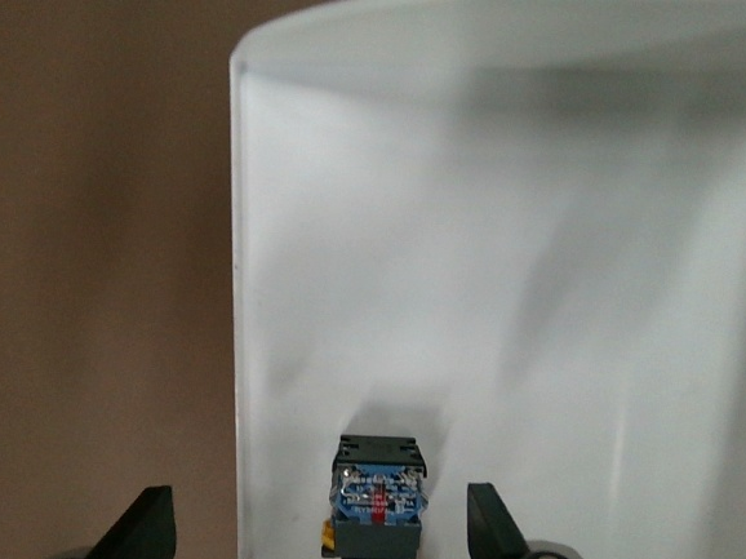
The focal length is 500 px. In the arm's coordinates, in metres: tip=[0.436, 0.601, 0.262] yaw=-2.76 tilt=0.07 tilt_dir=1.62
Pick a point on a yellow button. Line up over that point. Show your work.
Yellow button: at (378, 497)
Where the gripper would land: (331, 420)
Gap right in the image ≈ 0.020 m
Gap up in the image ≈ -0.015 m
Image right, in the arm's axes = (cos(yaw), sin(yaw)) = (cos(-2.76), sin(-2.76)) = (-0.928, -0.372)
Image up, in the arm's axes = (-sin(yaw), cos(yaw)) = (0.372, -0.928)
Move = gap right × image right + gap up × image up = 0.020 × (-0.928, -0.372) + (-0.015) × (0.372, -0.928) = (-0.024, 0.006) m
Target = tip + move = (0.436, 0.601) + (-0.024, 0.006) = (0.412, 0.607) m
Distance to move = √((-0.024)² + 0.006²) = 0.025 m
Lined up before the move (within 0.02 m)? 0.025 ≥ 0.02, so no
